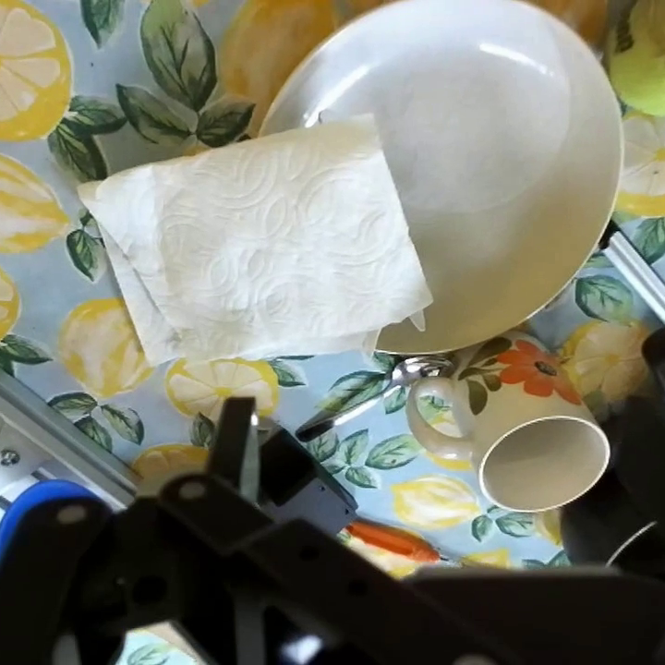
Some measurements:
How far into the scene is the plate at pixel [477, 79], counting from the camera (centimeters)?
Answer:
38.7 cm
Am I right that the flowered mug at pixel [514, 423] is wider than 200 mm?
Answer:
nope
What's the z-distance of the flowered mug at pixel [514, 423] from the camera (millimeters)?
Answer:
407 mm
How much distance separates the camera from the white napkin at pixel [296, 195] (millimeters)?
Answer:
372 mm
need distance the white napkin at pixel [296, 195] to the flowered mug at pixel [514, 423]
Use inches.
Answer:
7.4 in
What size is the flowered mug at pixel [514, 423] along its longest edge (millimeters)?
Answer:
114 mm
